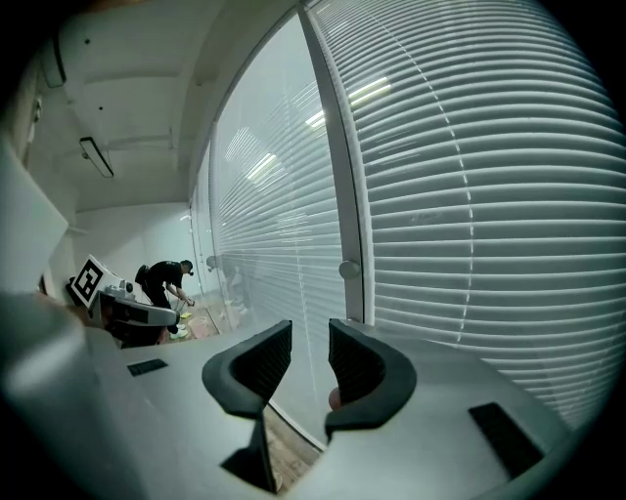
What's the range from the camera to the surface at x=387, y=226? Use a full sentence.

From the lens, the surface at x=387, y=226 is about 0.211 m away.

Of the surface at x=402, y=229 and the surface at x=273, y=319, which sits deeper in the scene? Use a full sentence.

Comparing the surface at x=273, y=319 and the surface at x=402, y=229, the more distant object is the surface at x=273, y=319.

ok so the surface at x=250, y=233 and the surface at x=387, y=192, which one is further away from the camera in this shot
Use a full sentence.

Checking the surface at x=250, y=233 against the surface at x=387, y=192, the farther from the camera turns out to be the surface at x=250, y=233.

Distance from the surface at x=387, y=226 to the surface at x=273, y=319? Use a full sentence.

The surface at x=273, y=319 and the surface at x=387, y=226 sit about 0.502 m from each other.

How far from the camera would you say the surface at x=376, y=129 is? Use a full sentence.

The depth at the surface at x=376, y=129 is 0.194 m.

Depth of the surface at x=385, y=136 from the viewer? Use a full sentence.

From the lens, the surface at x=385, y=136 is about 0.187 m away.

